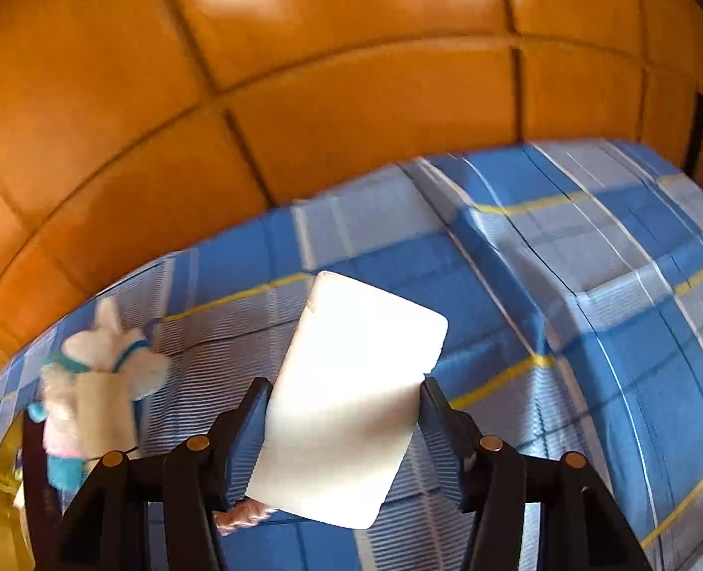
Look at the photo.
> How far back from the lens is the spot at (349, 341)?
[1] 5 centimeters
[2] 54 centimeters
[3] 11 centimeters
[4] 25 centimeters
3
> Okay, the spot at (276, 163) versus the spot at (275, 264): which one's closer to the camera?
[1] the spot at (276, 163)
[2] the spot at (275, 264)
2
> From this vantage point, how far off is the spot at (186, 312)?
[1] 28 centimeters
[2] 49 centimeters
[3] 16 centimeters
1
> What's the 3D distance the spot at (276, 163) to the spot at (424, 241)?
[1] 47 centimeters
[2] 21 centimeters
2
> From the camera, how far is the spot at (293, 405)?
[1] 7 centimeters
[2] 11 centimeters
2
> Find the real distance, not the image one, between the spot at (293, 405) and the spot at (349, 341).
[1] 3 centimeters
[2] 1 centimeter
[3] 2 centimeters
1
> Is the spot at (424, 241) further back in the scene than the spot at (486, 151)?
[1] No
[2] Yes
1
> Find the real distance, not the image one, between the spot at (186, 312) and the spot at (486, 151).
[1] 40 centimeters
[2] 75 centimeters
1
